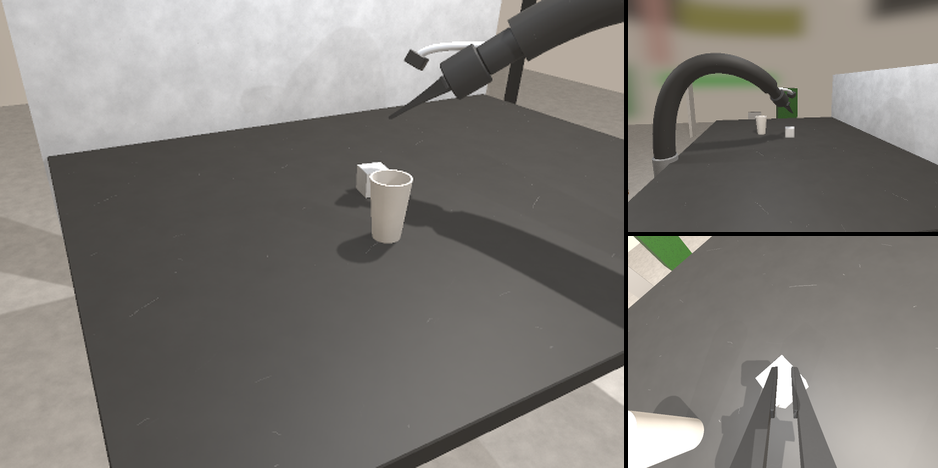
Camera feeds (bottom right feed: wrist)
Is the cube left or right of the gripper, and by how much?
0.3 cm left
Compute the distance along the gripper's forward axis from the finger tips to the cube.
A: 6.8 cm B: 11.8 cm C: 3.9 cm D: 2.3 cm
A: 6.8 cm
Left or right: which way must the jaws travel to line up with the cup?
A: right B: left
B: left
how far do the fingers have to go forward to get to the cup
1.6 cm
